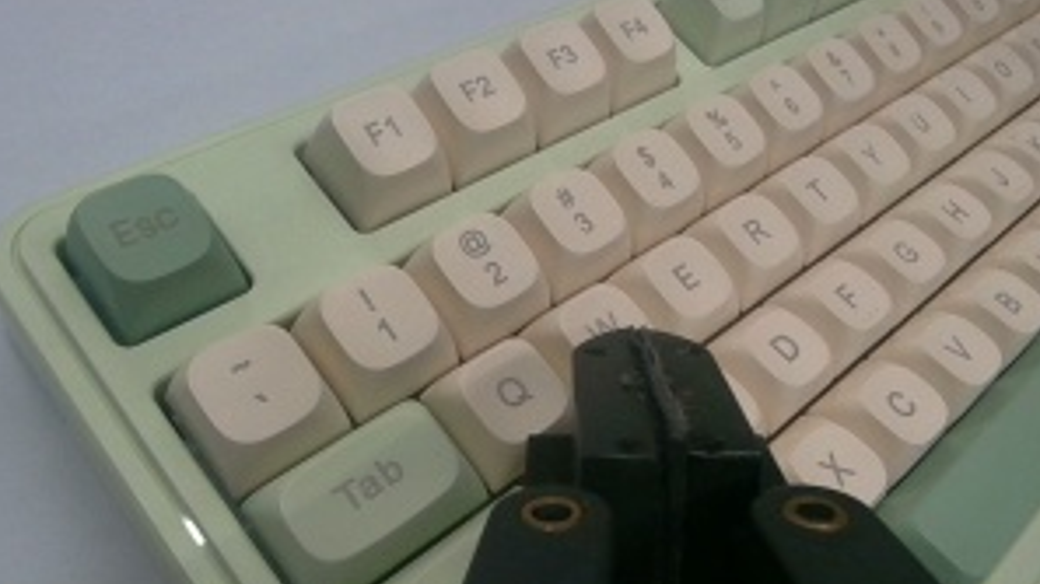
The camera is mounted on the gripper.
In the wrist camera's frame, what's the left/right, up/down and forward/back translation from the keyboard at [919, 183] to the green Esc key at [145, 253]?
left by 129 millimetres / down by 25 millimetres / back by 59 millimetres
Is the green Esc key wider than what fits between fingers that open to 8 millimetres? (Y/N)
Y
